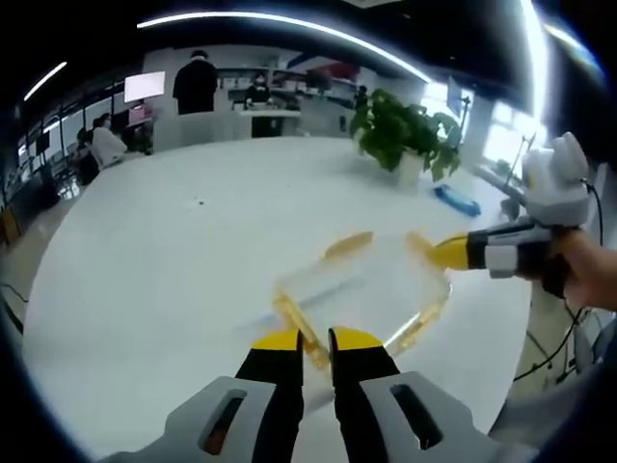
Which is farther from the spot the photo was taken from, the point at (375, 106) or the point at (188, 131)? -> My answer is the point at (188, 131).
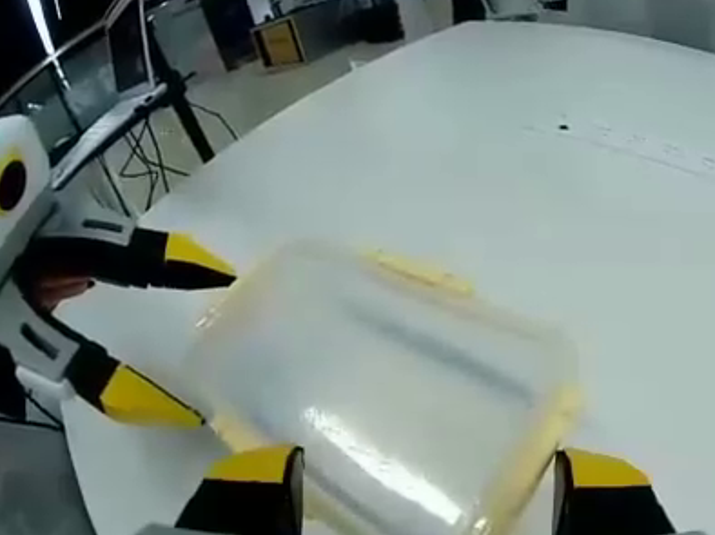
Which is farther from the spot the photo was taken from, the point at (284, 200) or the point at (416, 260)? -> My answer is the point at (284, 200).
